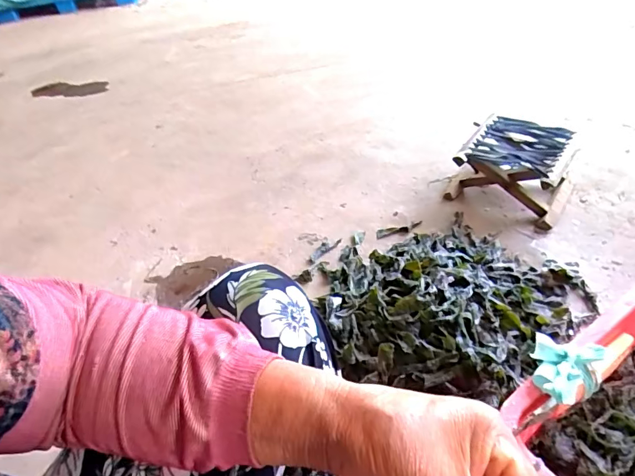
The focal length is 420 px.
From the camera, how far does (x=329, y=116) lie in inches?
56.99

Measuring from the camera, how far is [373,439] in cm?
20.0

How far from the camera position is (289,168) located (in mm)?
1243

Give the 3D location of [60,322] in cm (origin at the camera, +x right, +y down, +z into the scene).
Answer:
(-14.9, 4.9, 24.6)

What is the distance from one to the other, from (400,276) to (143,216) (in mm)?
723

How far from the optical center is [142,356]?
0.812ft

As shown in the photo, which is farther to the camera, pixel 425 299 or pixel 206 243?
pixel 206 243

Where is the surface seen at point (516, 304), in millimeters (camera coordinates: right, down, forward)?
(358, 119, 771)

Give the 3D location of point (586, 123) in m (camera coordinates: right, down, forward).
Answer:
(0.860, -0.367, 1.343)

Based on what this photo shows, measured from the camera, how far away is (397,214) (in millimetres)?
1057

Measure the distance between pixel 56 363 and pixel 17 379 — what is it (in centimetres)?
2.4

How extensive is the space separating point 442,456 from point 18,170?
160.6 centimetres

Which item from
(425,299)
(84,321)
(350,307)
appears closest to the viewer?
(84,321)

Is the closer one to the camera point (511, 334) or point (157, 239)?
point (511, 334)

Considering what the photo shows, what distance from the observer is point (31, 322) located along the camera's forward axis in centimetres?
22.3

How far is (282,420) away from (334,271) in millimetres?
673

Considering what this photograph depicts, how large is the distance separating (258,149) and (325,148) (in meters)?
0.213

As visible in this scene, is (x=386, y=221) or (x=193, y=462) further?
(x=386, y=221)

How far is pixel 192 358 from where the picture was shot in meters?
0.240

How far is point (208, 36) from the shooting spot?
90.84 inches

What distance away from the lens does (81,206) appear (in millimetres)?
1147

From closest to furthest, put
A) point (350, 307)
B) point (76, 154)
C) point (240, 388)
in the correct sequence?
point (240, 388)
point (350, 307)
point (76, 154)

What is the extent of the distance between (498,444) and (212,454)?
0.485ft
